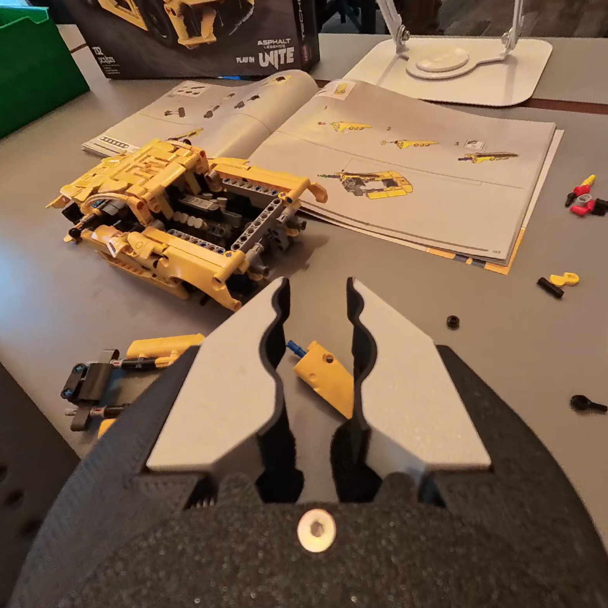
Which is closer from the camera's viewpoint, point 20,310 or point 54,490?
point 54,490

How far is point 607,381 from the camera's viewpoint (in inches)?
6.17

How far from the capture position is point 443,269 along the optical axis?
22.0 cm

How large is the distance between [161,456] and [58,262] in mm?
326

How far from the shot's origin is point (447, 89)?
357mm

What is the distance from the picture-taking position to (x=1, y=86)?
1.631ft

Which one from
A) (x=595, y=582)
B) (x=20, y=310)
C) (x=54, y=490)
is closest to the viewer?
(x=595, y=582)

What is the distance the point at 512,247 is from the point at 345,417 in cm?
17.1

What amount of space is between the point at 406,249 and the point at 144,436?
216mm

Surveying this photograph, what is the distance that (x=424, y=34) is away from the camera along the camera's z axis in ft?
6.539

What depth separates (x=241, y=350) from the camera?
0.094 metres

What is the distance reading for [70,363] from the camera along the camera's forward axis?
239 millimetres

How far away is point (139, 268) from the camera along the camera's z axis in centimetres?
26.7

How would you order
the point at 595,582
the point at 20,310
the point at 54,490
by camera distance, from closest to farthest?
the point at 595,582 < the point at 54,490 < the point at 20,310

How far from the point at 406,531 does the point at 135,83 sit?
0.721 meters

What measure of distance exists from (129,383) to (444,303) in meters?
0.220

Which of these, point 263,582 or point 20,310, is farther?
point 20,310

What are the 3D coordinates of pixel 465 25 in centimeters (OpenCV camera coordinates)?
(109.8, -186.4, 210.5)

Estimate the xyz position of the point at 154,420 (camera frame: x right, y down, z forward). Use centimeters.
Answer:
(-3.4, 2.7, 7.3)

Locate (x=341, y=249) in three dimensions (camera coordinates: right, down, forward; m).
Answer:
(0.032, -0.043, 0.252)

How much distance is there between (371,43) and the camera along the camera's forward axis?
0.484 m

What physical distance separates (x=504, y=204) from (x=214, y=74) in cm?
47.8
